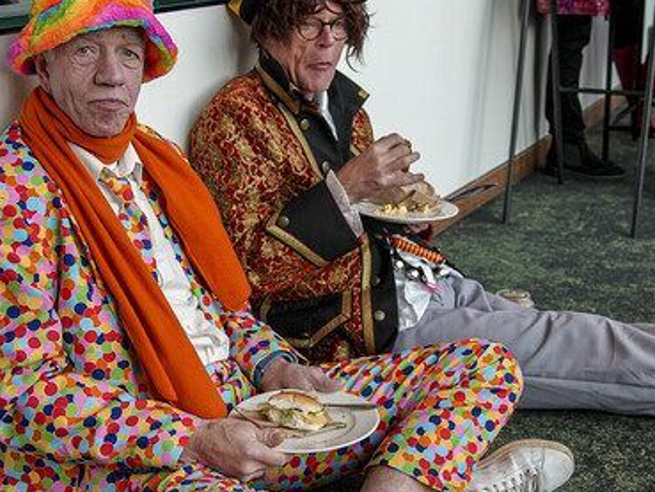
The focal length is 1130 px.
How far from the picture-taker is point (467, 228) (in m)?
3.70

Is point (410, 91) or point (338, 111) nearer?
point (338, 111)

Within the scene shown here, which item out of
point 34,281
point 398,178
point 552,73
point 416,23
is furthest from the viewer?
point 552,73

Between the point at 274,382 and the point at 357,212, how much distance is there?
390 mm

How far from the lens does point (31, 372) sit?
5.37ft

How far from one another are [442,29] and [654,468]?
174 cm

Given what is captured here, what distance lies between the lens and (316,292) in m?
2.21

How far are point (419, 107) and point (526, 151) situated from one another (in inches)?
39.8

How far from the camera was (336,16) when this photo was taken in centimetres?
212

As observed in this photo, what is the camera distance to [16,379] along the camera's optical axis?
5.35ft

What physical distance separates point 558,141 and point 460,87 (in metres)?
0.66

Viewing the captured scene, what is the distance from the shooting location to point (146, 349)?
1.73 m

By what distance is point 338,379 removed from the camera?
204 cm

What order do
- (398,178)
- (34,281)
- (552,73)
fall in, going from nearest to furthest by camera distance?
(34,281), (398,178), (552,73)

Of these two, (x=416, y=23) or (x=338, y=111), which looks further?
(x=416, y=23)

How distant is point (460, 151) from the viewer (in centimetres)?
374

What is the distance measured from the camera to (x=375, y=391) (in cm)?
201

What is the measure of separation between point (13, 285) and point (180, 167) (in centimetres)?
40

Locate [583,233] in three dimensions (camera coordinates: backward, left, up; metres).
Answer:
(-3.62, -0.82, 0.04)

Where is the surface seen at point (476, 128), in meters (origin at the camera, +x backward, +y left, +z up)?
(-3.85, -0.51, 0.40)

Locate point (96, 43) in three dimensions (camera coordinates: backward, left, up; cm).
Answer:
(-171, 35, 30)

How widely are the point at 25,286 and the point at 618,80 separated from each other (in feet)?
13.1

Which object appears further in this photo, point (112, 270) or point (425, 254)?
point (425, 254)
